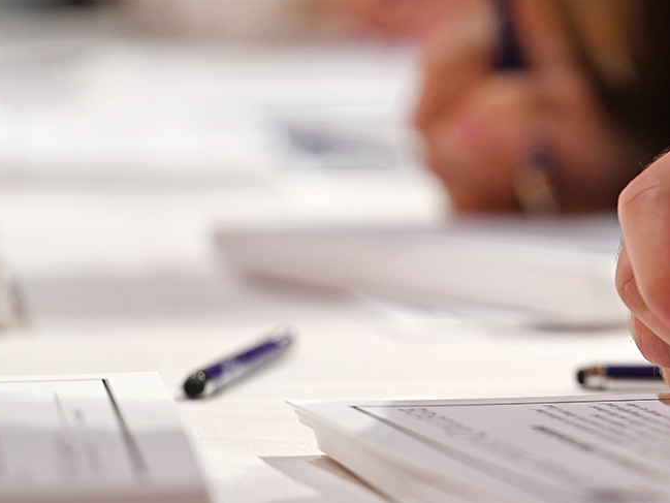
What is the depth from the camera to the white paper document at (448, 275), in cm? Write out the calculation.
Edges: (218, 247), (620, 237)
True size across the line of sight ≈ 15.0 cm
Size in pixels = √((620 − 218)² + (247 − 237)²) = 402 px
Focal length ≈ 3830 px
Depth = focal length × true size / size in pixels = 3830 × 15.0 / 402 = 142.9 cm
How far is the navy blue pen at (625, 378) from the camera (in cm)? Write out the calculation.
Edges: (575, 376), (662, 377)
True size across the line of sight ≈ 2.7 cm
Size in pixels = √((662 − 575)² + (377 − 376)²) = 87 px
Depth = focal length × true size / size in pixels = 3830 × 2.7 / 87 = 118.9 cm
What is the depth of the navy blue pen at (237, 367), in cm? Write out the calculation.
Edges: (184, 392), (293, 337)
True size across the line of sight ≈ 3.9 cm
Size in pixels = √((293 − 184)² + (392 − 337)²) = 122 px
Depth = focal length × true size / size in pixels = 3830 × 3.9 / 122 = 122.4 cm
